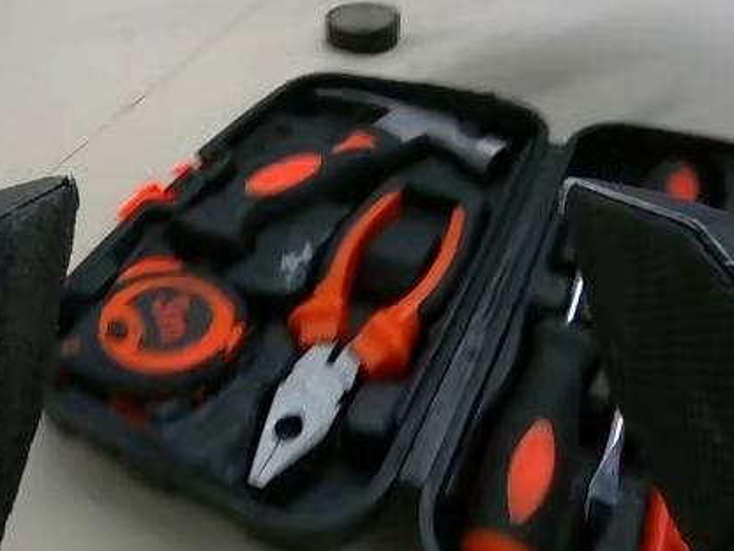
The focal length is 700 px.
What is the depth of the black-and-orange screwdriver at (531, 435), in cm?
19.1
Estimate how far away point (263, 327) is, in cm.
25.4
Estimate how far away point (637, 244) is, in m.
0.081
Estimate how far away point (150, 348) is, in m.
0.237
